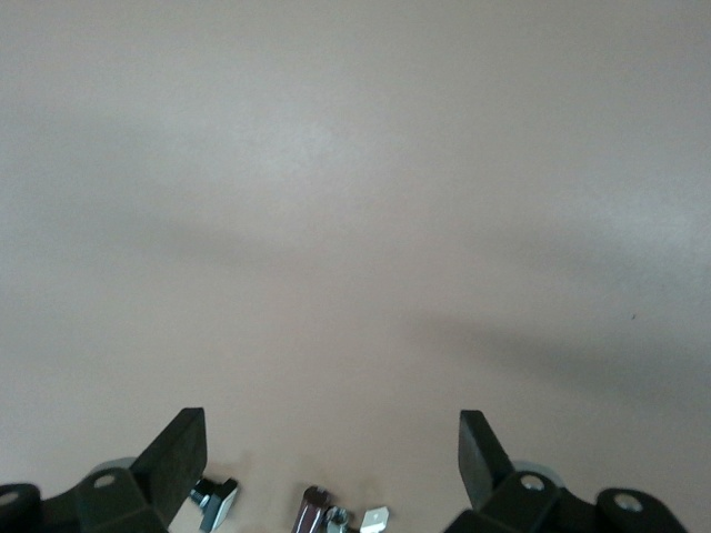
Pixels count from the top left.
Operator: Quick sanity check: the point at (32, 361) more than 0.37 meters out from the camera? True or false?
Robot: True.
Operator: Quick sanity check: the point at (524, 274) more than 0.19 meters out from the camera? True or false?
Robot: True.
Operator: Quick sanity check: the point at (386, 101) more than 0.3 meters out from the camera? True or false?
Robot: True.
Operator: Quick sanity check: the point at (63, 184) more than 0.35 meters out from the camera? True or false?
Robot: True.
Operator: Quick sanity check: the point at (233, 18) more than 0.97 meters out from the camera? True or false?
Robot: False.
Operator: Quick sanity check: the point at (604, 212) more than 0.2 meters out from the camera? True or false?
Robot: True.
